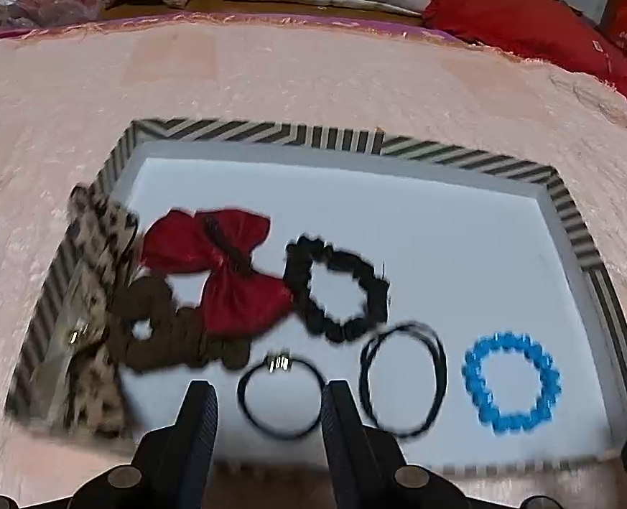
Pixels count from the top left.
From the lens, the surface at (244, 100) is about 392 mm away.
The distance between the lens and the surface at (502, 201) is 328 mm.
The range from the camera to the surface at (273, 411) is 203 mm.
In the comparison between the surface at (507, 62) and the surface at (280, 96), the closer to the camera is the surface at (280, 96).
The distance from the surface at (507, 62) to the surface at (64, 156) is 548 mm.
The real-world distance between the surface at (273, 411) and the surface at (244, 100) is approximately 294 mm.
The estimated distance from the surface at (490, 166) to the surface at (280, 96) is 204 mm.
